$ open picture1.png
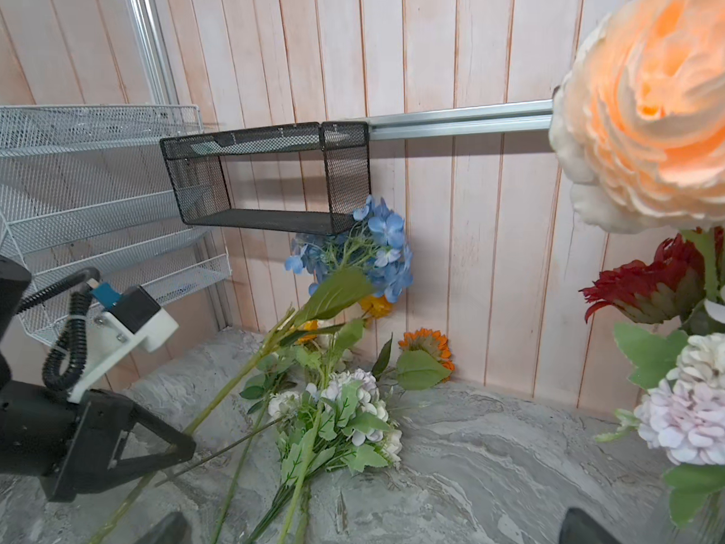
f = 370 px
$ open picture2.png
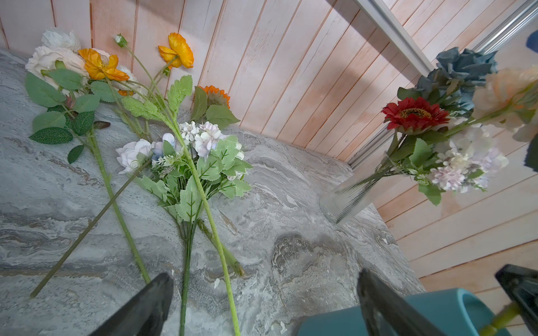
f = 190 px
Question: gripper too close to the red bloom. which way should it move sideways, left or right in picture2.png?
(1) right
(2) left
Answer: (2)

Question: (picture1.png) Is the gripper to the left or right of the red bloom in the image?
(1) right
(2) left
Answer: (2)

